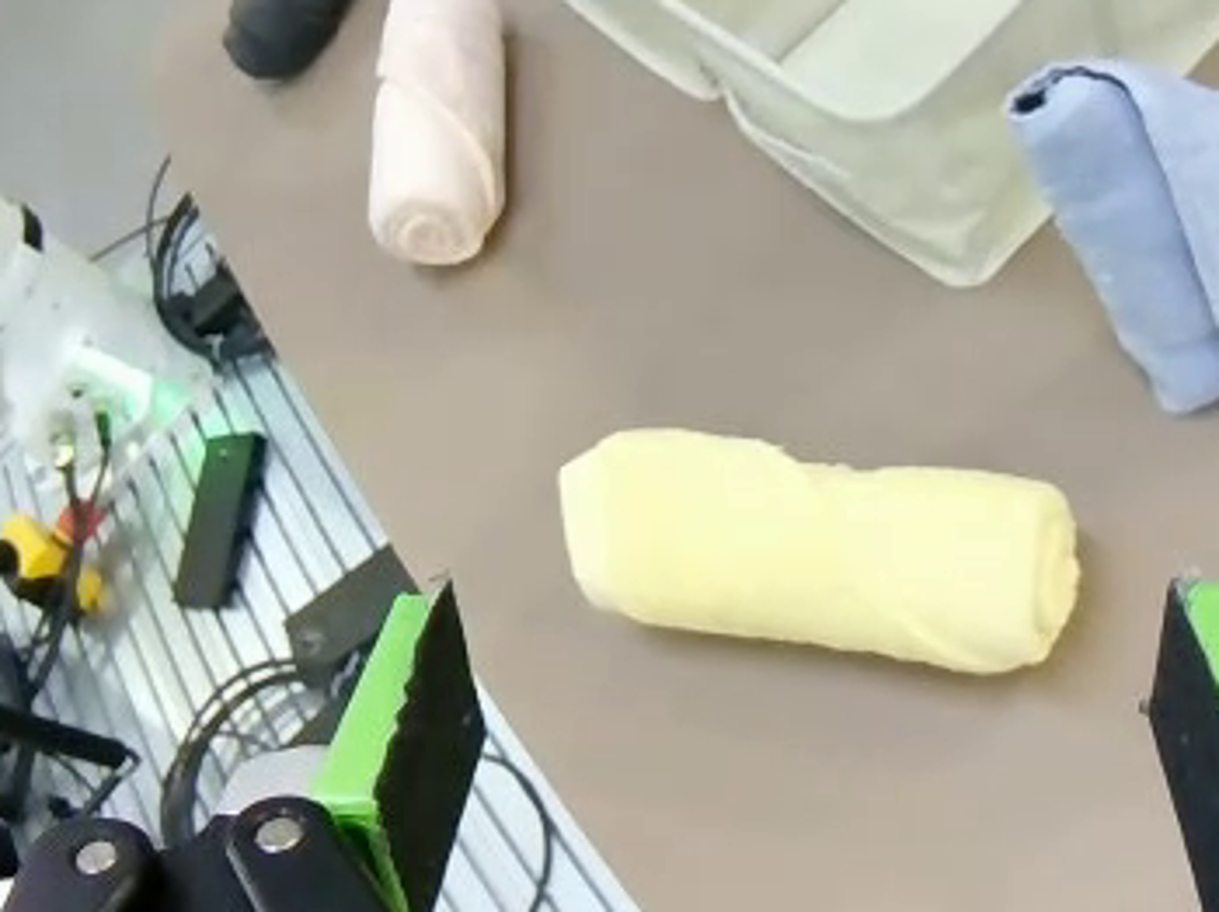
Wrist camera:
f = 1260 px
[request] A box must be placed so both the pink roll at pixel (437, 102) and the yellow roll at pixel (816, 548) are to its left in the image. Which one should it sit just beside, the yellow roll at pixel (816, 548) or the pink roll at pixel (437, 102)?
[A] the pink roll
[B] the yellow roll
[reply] B
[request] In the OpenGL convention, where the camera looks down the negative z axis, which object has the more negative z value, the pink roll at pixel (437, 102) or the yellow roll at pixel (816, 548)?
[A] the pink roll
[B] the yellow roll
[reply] A
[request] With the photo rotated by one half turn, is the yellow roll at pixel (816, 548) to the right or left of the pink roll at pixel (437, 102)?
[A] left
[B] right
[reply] A
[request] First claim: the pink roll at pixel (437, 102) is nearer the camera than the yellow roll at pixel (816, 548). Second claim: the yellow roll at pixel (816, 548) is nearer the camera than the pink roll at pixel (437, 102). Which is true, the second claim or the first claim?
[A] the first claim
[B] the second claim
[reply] B
